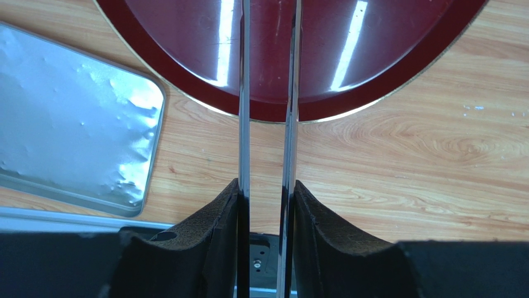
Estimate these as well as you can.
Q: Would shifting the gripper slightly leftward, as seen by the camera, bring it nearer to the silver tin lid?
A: yes
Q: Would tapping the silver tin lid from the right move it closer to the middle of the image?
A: no
